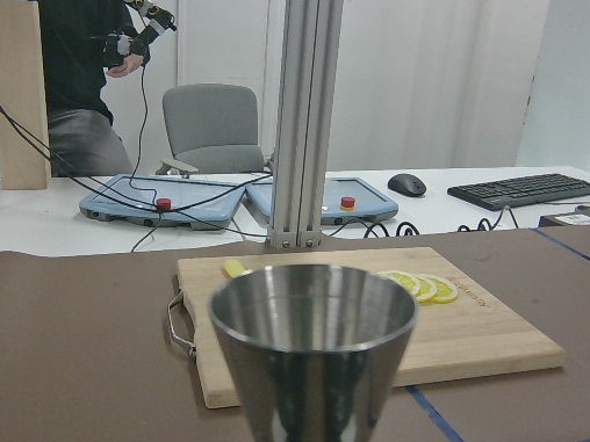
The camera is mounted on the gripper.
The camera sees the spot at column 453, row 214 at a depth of 122.2 centimetres.
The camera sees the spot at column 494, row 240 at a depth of 80.3 centimetres.
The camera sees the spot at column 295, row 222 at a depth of 68.8 centimetres.
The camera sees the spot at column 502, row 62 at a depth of 241.3 centimetres.
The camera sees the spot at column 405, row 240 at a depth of 77.2 centimetres.
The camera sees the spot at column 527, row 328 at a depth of 53.7 centimetres.
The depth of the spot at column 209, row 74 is 249.3 centimetres.
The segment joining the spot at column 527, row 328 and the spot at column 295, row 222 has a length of 29.0 centimetres.
